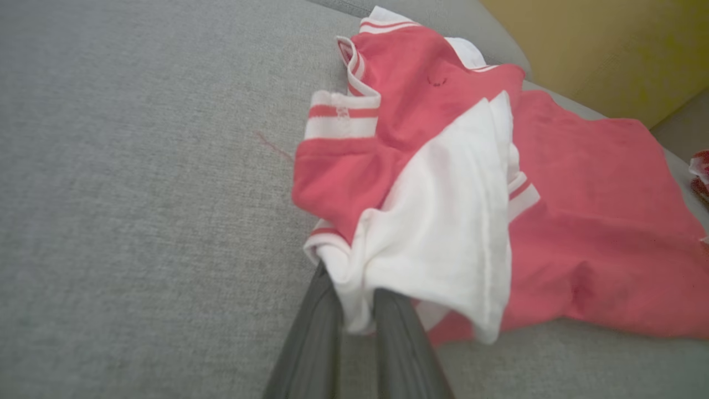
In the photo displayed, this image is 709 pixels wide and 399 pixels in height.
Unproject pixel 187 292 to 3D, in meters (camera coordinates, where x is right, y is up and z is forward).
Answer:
(-0.059, -0.029, 0.094)

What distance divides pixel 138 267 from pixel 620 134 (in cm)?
44.7

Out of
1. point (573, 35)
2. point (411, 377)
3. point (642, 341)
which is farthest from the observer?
point (573, 35)

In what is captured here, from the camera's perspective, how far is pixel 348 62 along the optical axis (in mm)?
189

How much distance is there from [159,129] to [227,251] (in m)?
0.071

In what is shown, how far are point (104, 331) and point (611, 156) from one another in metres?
0.381

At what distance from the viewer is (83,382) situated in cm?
7.4

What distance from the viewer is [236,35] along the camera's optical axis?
0.189 m

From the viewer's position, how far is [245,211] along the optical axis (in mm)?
115

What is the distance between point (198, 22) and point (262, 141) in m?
0.127

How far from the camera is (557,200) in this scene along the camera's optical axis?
0.180 metres

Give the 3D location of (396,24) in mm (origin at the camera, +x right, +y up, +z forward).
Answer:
(35, 158, 225)

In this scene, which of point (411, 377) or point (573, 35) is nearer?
point (411, 377)

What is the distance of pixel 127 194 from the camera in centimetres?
10.4

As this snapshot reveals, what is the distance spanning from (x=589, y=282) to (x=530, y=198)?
48mm

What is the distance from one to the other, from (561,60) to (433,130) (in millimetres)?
665

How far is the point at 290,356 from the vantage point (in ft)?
0.188

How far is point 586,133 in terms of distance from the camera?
26.9cm

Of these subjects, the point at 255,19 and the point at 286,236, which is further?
the point at 255,19

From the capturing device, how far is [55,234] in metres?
0.090

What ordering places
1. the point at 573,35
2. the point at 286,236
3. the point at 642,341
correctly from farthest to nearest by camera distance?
the point at 573,35
the point at 642,341
the point at 286,236

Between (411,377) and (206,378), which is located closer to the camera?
(411,377)

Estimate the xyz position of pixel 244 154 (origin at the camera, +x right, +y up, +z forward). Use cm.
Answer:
(-5.3, 2.8, 13.0)
